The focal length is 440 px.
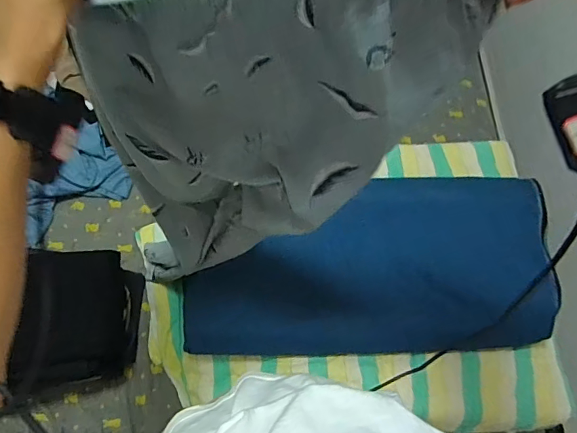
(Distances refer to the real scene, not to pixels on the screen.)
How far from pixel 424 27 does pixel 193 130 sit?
27.1 cm

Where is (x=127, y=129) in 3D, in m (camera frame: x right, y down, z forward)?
(-0.191, -0.102, 0.502)

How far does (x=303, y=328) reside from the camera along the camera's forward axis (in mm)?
1089

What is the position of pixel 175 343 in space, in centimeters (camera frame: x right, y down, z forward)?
(-27.4, 30.3, 101.9)

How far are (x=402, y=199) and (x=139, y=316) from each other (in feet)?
2.32

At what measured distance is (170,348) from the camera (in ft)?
3.38

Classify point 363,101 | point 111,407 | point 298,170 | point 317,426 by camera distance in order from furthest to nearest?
point 111,407 > point 298,170 > point 363,101 > point 317,426

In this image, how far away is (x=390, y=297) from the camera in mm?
1108

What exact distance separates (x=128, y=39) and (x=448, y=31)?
0.994 ft

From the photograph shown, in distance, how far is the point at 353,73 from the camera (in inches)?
17.11

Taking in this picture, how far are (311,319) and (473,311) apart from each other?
36.6 cm

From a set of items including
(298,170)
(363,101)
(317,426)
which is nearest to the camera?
(317,426)

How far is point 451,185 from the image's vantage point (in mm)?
1118

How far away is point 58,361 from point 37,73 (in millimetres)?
888

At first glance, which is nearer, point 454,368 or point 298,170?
point 298,170

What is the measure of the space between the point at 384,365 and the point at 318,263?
0.27 m

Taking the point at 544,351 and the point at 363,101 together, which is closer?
the point at 363,101

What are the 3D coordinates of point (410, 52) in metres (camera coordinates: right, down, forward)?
(0.104, -0.144, 0.413)

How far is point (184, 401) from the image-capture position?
1008mm

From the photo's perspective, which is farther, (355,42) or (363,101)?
(363,101)

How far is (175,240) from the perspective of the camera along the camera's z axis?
82.2cm

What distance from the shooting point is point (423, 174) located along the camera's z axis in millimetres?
1224

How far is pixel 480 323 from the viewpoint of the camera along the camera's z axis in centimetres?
105.6
